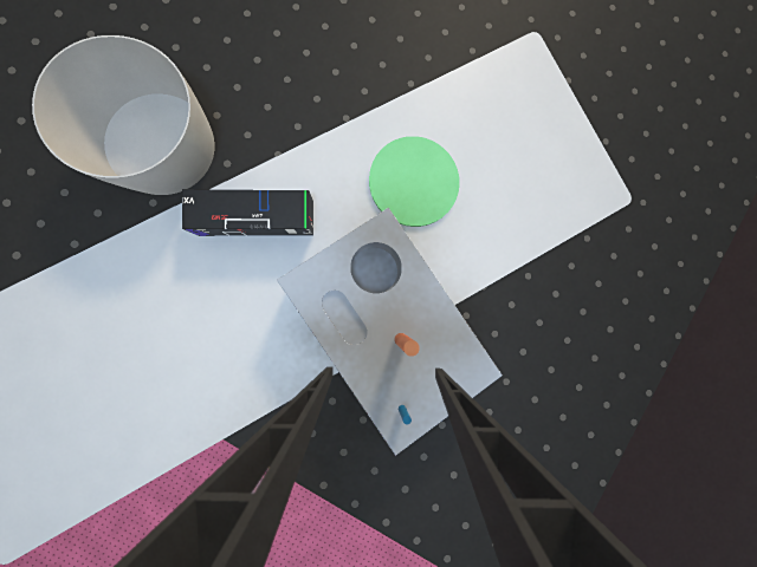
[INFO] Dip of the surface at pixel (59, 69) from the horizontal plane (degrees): 87
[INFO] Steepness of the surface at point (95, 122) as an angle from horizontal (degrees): 80
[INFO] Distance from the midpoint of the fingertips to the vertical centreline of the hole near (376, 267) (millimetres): 64
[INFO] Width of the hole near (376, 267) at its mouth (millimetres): 42
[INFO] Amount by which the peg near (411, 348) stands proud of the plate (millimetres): 45
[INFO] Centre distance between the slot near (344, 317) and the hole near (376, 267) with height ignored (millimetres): 48
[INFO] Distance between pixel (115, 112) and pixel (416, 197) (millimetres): 296
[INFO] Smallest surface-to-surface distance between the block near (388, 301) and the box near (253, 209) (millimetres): 26
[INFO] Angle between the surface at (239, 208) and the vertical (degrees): 90
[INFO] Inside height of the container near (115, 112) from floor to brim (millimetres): 55
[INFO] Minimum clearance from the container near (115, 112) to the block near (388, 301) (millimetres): 124
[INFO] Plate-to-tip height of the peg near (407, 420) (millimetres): 23
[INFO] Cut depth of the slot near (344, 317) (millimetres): 3
